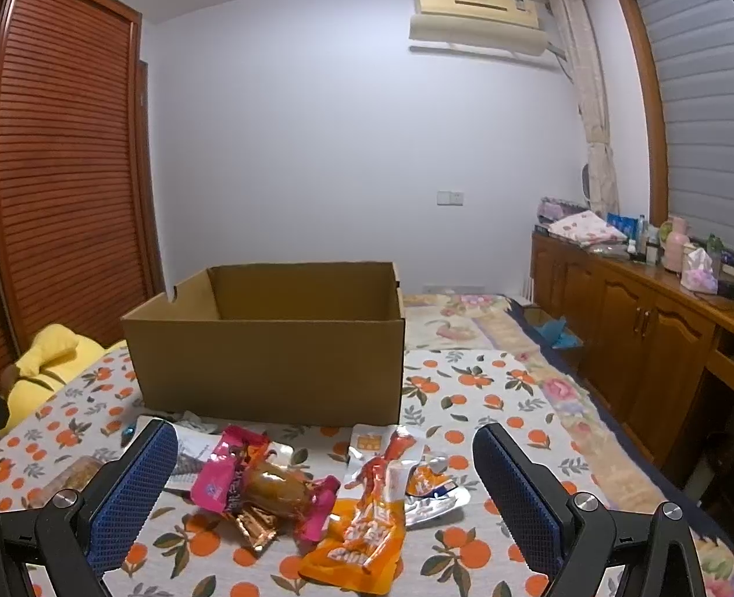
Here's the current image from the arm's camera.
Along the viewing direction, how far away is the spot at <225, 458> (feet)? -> About 0.8 ft.
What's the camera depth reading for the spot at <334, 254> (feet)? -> About 7.4 ft.
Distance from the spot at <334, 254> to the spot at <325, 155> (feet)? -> About 2.1 ft.
